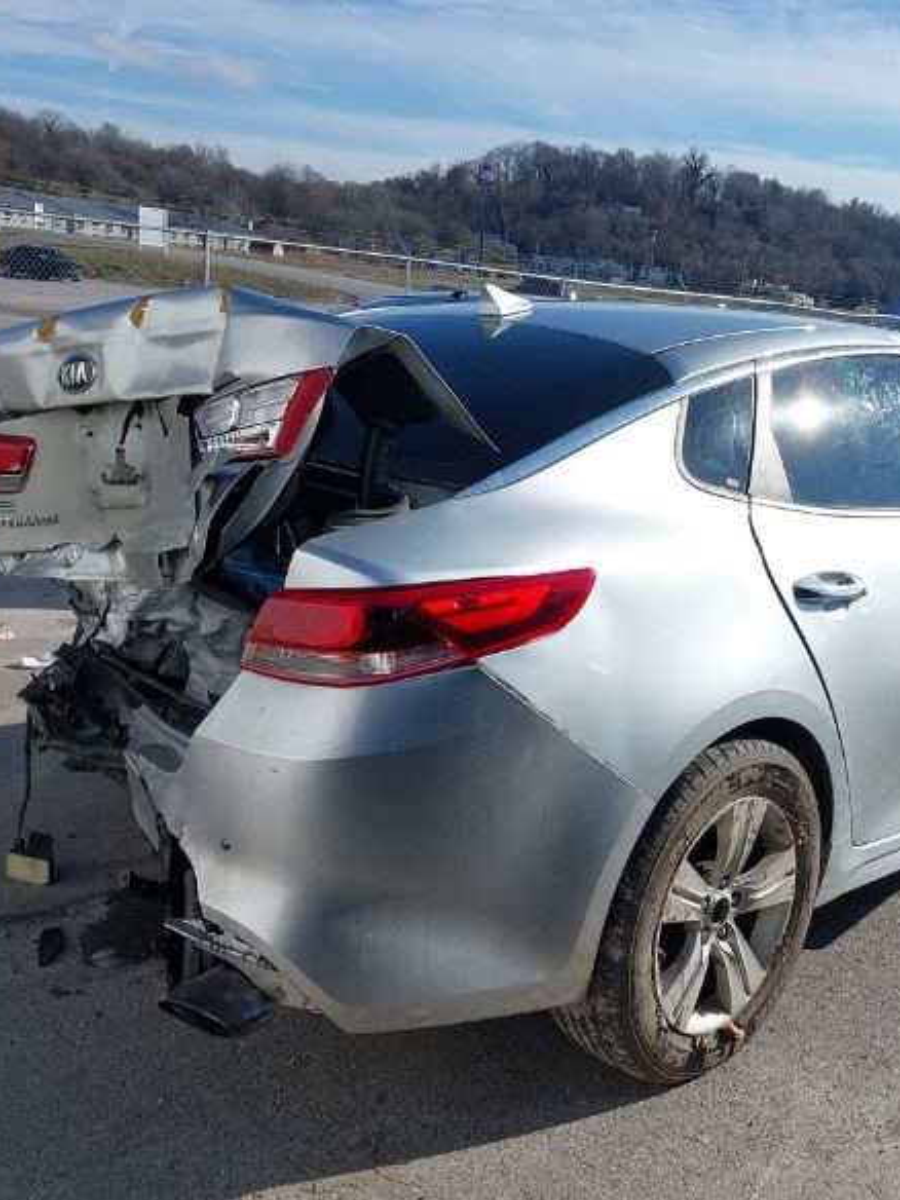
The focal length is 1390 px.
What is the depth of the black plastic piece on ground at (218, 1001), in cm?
281.2
